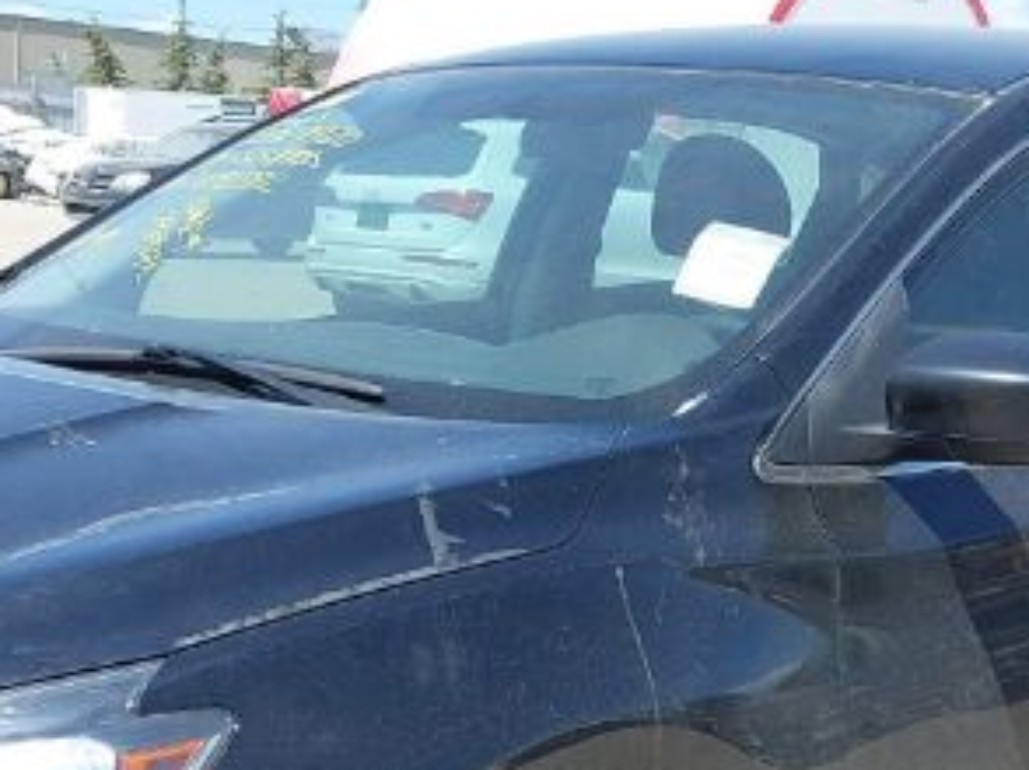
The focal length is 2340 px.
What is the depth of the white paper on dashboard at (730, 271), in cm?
336.7
